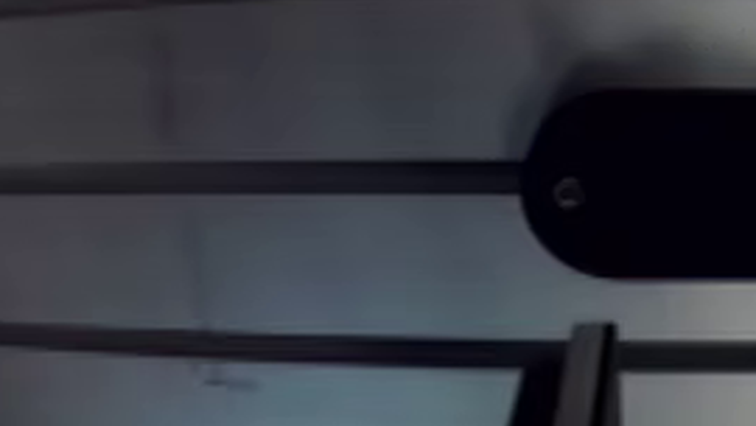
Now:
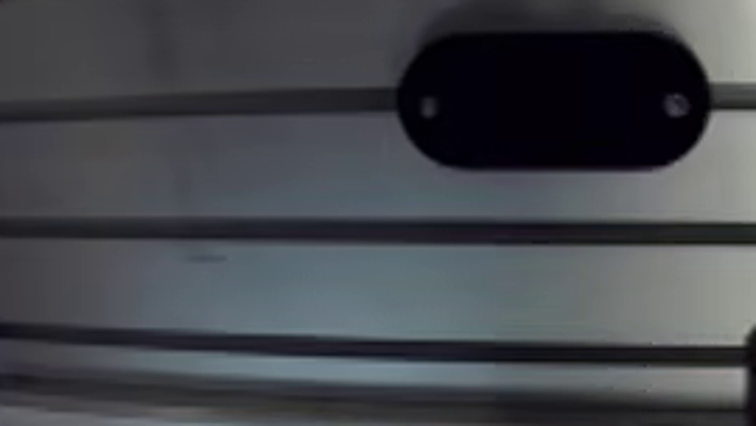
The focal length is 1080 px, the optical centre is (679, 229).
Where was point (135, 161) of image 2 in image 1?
[129, 251]
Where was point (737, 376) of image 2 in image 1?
out of view
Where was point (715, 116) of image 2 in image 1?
out of view
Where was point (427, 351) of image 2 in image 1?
out of view
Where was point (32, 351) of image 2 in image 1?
out of view
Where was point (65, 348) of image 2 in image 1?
out of view
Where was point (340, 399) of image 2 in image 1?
out of view
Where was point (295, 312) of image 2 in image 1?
out of view
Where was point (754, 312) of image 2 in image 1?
out of view
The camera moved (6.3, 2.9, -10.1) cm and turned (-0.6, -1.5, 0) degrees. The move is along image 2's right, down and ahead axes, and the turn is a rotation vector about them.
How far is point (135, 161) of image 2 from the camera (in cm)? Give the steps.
Match in image 1: (129, 251)
Lens distortion: too large to triangulate
Estimated depth ≈ 37.4 cm
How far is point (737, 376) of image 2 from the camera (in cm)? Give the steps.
Match in image 1: out of view, so can't triangulate
Estimated depth ≈ 40.5 cm
